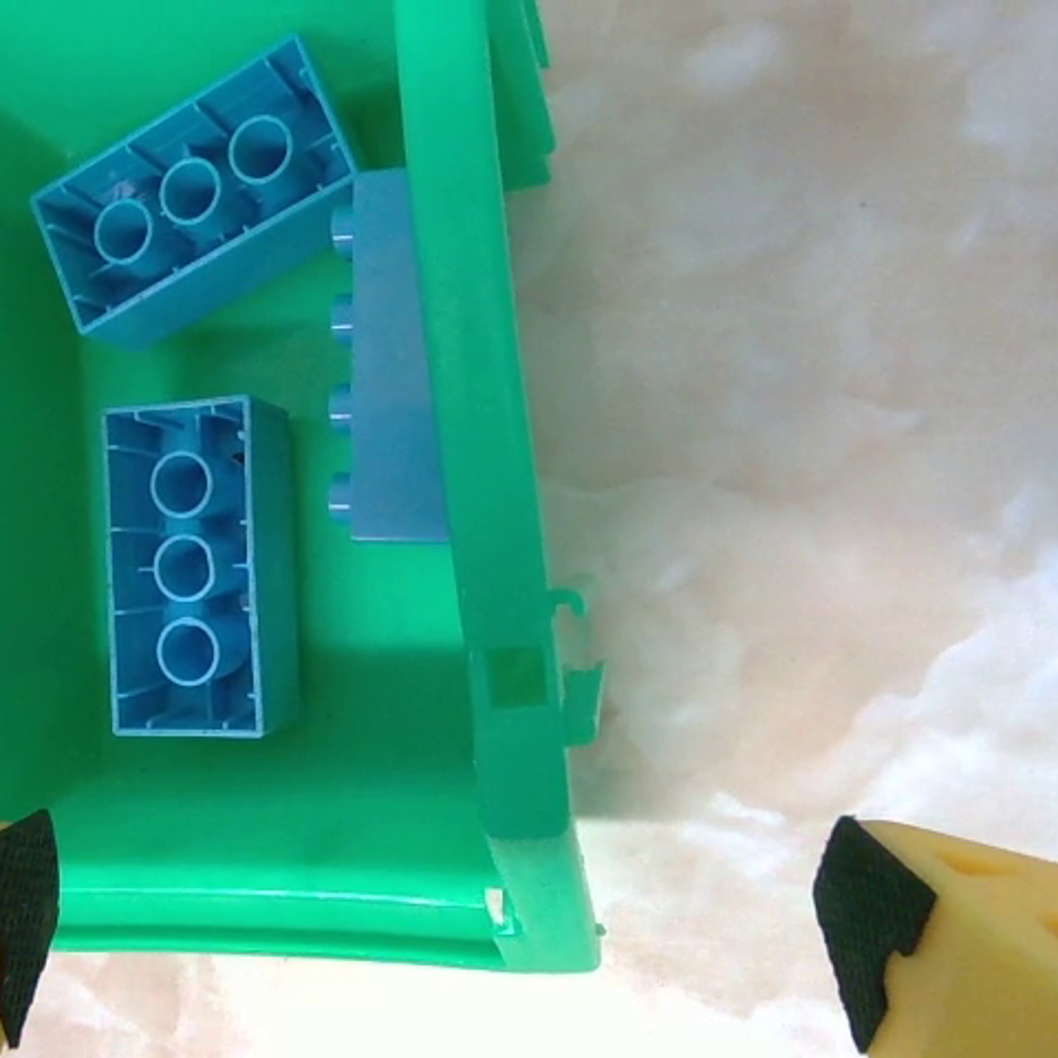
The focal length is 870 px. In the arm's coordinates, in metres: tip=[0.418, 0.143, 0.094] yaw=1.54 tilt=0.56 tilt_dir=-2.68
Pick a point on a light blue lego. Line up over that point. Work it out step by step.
Light blue lego: pixel (214, 199)
Going straight down, the gripper lands at: (452, 844)
Gap right in the image ~ -0.057 m
Gap up in the image ~ 0.101 m
Image right, in the arm's axes = (cos(yaw), sin(yaw)) = (cos(1.54), sin(1.54)) = (0.031, 1.000)
Image up, in the arm's axes = (-sin(yaw), cos(yaw)) = (-1.000, 0.031)
Move = gap right * image right + gap up * image up = -0.057 * (0.031, 1.000) + 0.101 * (-1.000, 0.031) = (-0.103, -0.054) m
Target = tip + move = (0.418, 0.143) + (-0.103, -0.054) = (0.315, 0.089) m
Distance to move = sqrt((-0.103)**2 + (-0.054)**2) = 0.116 m
Already lined up (within 0.02 m)? 0.116 >= 0.02, so no
